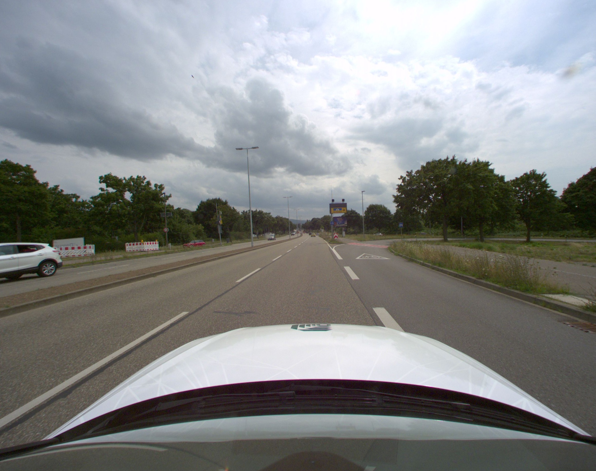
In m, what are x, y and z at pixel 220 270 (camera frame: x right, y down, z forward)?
(-3.21, 1.45, 10.39)

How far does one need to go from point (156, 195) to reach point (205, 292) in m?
39.0

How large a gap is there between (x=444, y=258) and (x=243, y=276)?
803 cm

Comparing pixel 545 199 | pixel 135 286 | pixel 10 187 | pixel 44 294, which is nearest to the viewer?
pixel 44 294

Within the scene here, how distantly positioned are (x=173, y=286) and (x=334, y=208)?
31.0 metres

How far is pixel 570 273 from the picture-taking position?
6908mm

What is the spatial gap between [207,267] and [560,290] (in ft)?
38.8

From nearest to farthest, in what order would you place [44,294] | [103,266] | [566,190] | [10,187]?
[44,294]
[103,266]
[10,187]
[566,190]

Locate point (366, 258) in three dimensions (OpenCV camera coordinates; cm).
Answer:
(405, 131, 1404)

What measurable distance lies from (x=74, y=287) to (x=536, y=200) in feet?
216

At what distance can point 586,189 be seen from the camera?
39341 millimetres

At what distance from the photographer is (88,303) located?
576cm

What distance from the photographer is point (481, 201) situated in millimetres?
35070

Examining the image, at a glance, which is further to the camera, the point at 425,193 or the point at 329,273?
the point at 425,193

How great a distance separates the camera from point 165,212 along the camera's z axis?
133ft

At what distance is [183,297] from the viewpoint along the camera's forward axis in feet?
20.0

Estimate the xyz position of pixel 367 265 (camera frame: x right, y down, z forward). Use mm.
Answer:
(3159, 1334, 10929)

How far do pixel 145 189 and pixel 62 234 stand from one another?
11706 mm

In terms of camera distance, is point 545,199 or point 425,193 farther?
point 545,199

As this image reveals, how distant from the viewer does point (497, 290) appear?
235 inches

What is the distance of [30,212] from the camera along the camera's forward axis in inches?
1335

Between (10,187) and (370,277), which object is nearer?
(370,277)

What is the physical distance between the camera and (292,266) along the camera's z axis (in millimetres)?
11153
